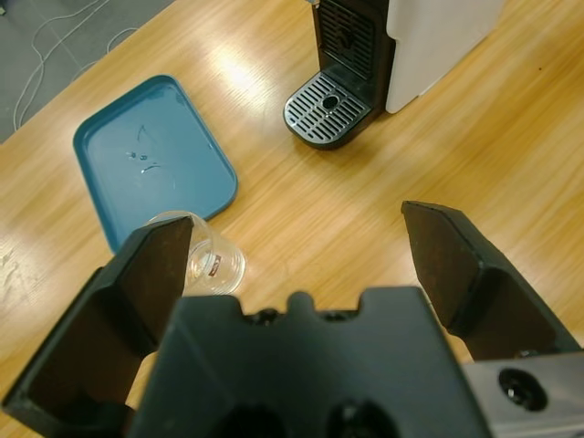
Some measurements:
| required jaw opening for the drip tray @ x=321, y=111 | 7 cm. |
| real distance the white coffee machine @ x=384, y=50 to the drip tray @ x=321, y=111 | 9 cm. |
